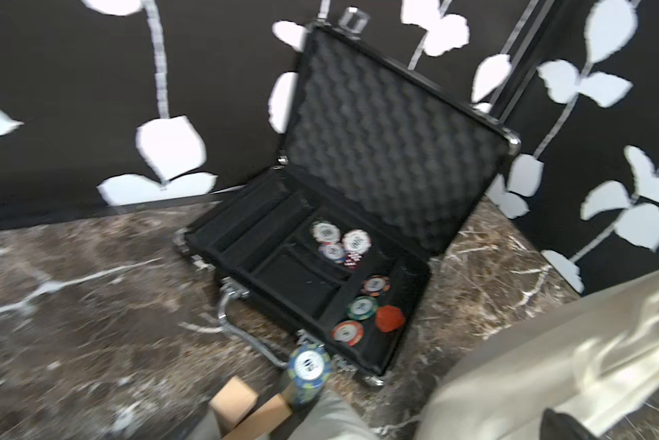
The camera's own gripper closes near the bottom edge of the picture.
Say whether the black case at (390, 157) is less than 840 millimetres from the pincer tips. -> yes
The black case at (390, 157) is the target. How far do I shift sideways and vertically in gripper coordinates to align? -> 20 millimetres to the right / 41 millimetres down
